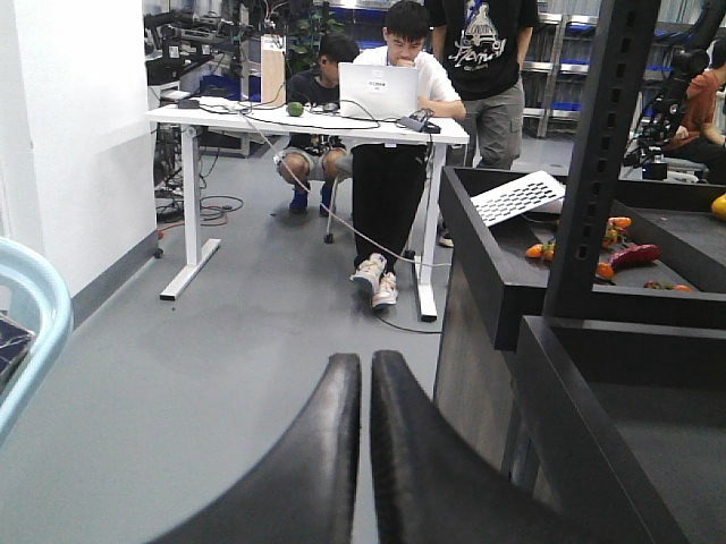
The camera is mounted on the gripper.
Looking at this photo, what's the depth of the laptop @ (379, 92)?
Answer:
~222 cm
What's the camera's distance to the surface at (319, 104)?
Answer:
~258 cm
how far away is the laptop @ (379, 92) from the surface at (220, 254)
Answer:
~115 cm
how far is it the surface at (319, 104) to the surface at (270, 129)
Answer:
~54 cm
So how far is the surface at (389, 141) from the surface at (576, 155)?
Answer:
~155 cm
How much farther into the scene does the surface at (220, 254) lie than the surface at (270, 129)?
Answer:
~69 cm
